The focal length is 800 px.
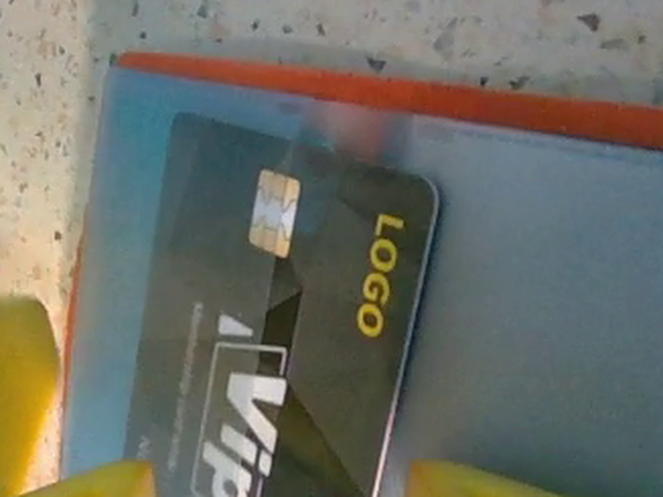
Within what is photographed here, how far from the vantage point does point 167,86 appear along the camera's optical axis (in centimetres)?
13.3

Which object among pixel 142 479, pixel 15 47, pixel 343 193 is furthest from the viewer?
pixel 15 47

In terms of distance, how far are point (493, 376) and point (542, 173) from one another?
0.024m

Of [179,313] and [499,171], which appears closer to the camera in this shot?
[499,171]

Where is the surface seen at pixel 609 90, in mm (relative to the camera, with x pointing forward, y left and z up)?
(95, -32, 19)

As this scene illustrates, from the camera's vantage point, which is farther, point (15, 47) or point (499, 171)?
point (15, 47)

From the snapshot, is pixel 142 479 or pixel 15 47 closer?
pixel 142 479

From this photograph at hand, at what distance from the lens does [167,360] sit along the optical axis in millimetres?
132

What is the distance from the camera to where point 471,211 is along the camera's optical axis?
97 millimetres

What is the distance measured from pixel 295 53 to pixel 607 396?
69mm

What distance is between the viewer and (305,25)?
123 mm

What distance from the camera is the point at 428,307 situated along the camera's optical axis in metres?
0.100

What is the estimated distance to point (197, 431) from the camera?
12.6cm

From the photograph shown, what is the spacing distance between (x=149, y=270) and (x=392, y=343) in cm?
5.1

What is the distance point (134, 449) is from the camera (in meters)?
0.138

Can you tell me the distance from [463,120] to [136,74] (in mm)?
67

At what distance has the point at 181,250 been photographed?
0.423 feet

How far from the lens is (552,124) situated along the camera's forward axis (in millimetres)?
94

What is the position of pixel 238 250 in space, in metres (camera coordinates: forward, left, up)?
(0.120, 0.014, 0.000)

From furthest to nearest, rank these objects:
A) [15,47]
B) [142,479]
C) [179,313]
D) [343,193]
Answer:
[15,47] > [179,313] > [343,193] > [142,479]

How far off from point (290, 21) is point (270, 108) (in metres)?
0.017

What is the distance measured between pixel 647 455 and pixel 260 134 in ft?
0.218

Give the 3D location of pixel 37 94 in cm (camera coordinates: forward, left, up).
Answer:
(17.1, 6.6, 3.4)
